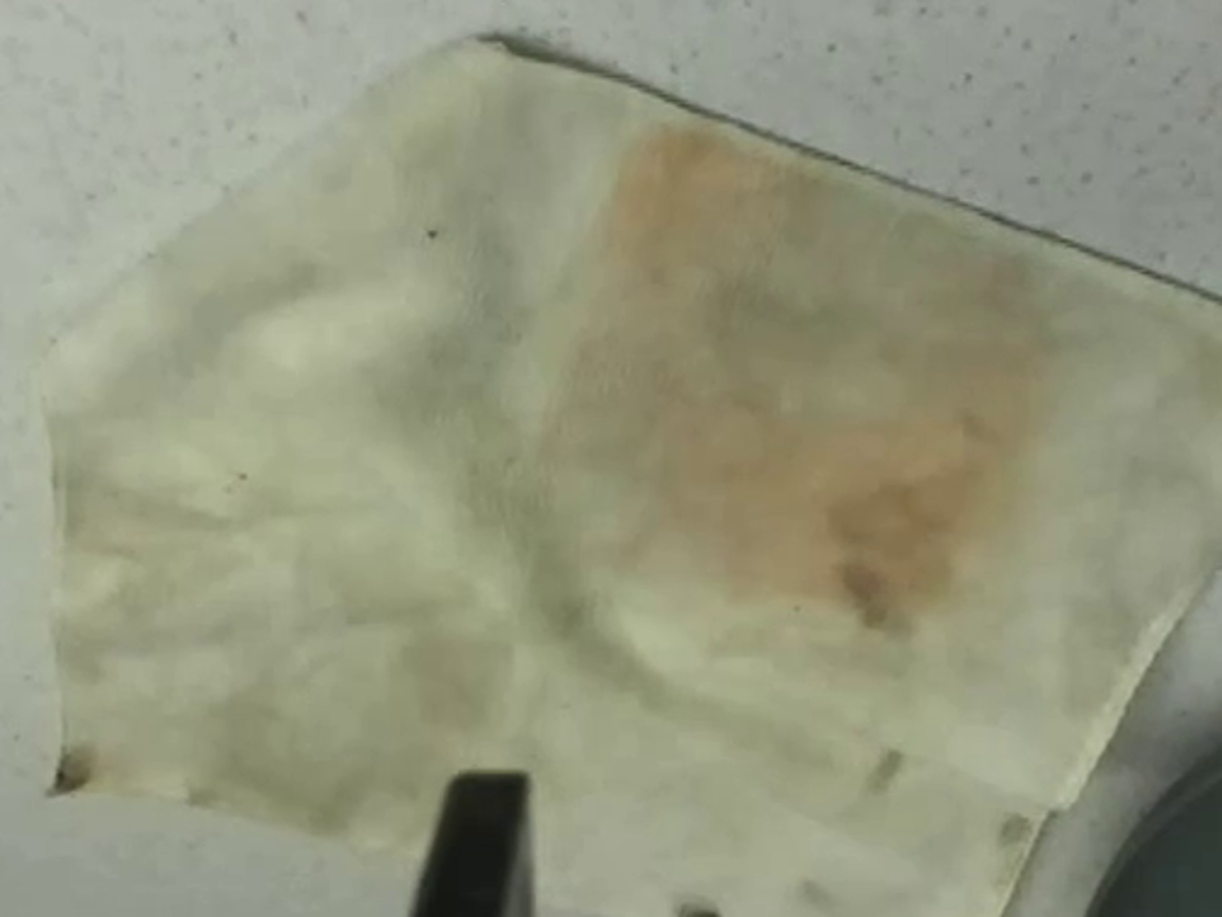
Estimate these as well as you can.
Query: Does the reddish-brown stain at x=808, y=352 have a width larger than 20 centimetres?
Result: No.
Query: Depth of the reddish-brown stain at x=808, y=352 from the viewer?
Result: Around 40.5 centimetres.
